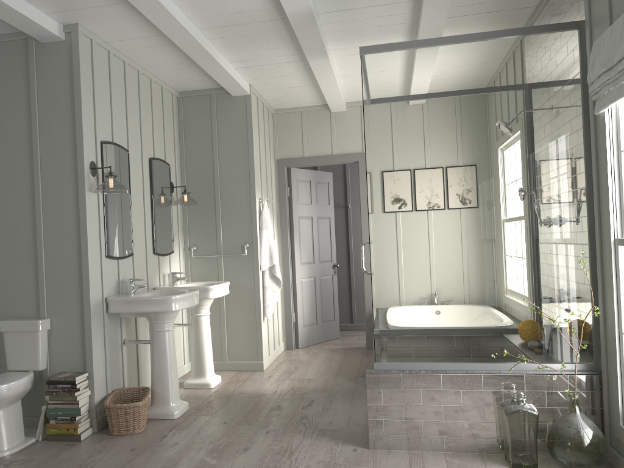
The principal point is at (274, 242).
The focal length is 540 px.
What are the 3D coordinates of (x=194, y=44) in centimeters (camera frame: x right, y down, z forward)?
(-58, -142, 388)

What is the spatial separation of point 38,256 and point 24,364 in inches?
29.0

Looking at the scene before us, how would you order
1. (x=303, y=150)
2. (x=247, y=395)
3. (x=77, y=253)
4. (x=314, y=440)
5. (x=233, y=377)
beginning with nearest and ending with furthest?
(x=314, y=440)
(x=77, y=253)
(x=247, y=395)
(x=233, y=377)
(x=303, y=150)

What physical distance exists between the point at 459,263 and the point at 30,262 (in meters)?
2.84

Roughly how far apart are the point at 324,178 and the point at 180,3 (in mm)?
3578

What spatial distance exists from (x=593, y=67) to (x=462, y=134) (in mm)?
692

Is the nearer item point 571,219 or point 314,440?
point 571,219

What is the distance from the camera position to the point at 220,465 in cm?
301

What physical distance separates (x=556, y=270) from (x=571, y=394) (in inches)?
26.0

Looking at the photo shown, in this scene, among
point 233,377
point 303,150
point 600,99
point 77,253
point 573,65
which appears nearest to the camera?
point 600,99

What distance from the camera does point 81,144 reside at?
3657 millimetres

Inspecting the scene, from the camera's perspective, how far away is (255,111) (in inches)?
213

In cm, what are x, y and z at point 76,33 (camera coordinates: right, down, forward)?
(-134, -142, 366)

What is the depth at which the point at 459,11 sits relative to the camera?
3749mm

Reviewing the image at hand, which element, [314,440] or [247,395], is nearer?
[314,440]

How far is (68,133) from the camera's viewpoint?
369 centimetres

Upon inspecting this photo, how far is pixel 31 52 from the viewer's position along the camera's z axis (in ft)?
12.3

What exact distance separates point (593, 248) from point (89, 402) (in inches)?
128

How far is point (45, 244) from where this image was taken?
147 inches

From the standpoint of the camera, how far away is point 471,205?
3.06m

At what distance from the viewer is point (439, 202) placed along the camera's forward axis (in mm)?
3091

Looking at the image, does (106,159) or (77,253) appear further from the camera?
(106,159)

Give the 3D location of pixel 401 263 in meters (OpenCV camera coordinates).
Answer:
(0.74, 0.12, 3.14)
